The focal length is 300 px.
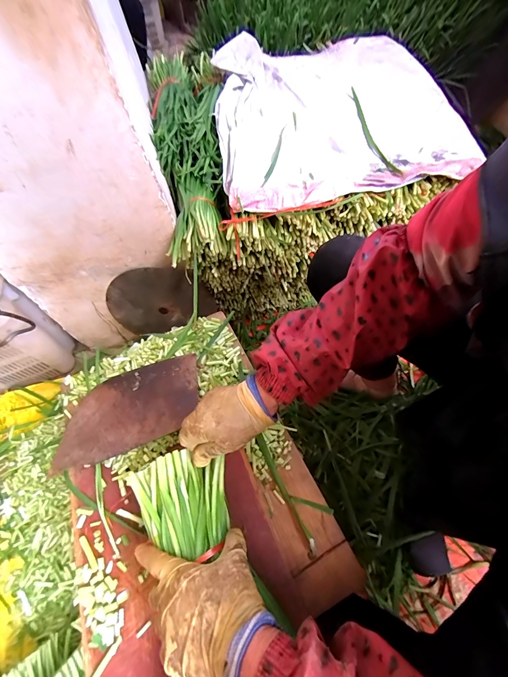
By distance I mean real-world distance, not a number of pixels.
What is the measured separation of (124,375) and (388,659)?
1.546 ft

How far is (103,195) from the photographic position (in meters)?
0.523

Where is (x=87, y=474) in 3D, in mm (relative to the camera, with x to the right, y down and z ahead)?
(-247, 201, 445)

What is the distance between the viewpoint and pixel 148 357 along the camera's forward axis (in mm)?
529

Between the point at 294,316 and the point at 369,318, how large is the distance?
0.338 ft

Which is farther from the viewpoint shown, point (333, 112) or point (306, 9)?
point (306, 9)

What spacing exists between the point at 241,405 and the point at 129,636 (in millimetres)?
300

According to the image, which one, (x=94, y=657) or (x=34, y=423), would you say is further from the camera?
(x=34, y=423)

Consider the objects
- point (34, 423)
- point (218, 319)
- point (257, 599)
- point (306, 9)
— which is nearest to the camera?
point (257, 599)

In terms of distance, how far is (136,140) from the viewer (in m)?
0.466

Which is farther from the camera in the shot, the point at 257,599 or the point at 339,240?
the point at 339,240

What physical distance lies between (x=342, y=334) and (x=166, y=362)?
0.318m

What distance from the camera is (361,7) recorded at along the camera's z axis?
2.756 feet

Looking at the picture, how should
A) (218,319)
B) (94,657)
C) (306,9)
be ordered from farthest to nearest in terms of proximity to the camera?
(306,9) → (218,319) → (94,657)

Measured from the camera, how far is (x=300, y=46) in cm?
85.1

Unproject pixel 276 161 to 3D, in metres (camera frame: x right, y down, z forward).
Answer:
(0.046, -0.355, 0.602)

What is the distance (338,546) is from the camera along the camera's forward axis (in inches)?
15.29

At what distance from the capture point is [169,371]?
19.92 inches

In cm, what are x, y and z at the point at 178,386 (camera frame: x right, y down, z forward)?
(-12.4, 7.8, 49.1)

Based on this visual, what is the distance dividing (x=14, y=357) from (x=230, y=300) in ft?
1.741

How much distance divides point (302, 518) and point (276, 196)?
539mm

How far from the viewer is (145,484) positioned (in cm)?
35.5

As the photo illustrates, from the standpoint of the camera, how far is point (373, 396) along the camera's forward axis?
2.080ft
